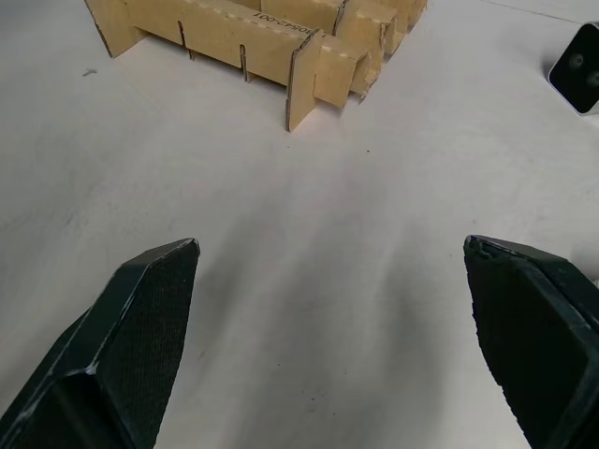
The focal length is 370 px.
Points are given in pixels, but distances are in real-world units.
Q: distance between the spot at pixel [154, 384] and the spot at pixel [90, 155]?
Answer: 14cm
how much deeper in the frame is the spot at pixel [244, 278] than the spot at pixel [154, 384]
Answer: 8cm
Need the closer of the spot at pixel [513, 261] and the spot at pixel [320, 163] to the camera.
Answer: the spot at pixel [513, 261]
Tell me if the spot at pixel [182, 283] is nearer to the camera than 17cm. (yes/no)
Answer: yes
